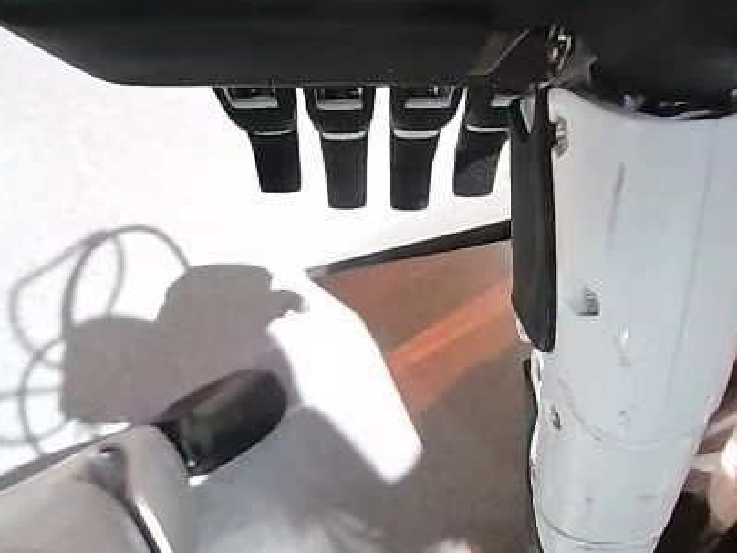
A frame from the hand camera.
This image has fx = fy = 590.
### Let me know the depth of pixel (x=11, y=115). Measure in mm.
532 mm from the camera.

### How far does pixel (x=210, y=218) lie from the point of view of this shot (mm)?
It's about 568 mm away.

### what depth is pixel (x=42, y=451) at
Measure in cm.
Close to 50.9 cm.

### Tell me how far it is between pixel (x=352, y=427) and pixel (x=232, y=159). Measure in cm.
I'd say 28.7 cm.

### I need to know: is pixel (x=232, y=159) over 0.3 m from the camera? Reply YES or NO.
YES.

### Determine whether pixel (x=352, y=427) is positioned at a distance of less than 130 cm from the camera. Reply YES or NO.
YES.

